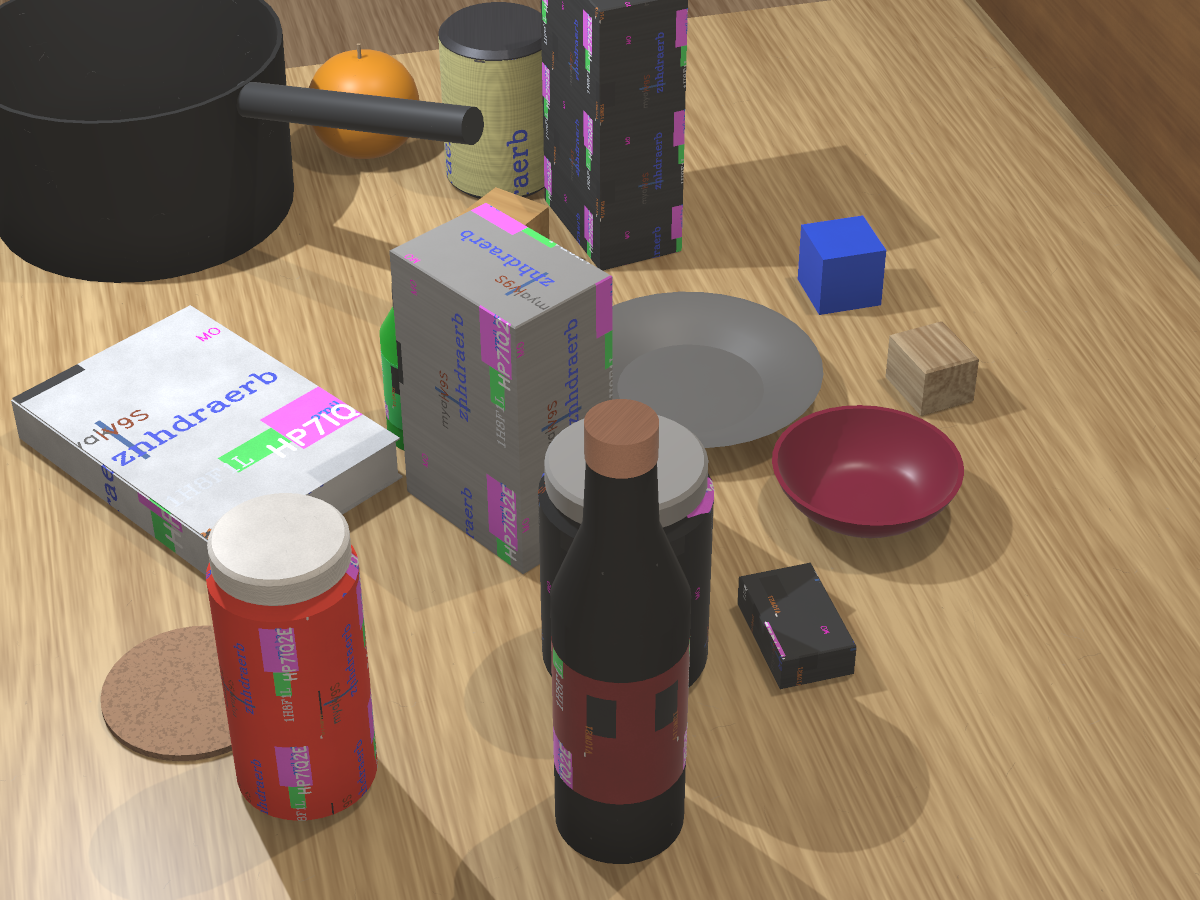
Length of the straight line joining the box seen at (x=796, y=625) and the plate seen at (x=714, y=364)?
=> Just about 9.6 inches.
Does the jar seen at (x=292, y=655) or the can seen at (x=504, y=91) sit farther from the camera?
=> The can, by depth.
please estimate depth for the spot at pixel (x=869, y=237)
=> The spot at pixel (x=869, y=237) sits about 52.0 inches away.
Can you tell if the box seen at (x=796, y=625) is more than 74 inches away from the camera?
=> no
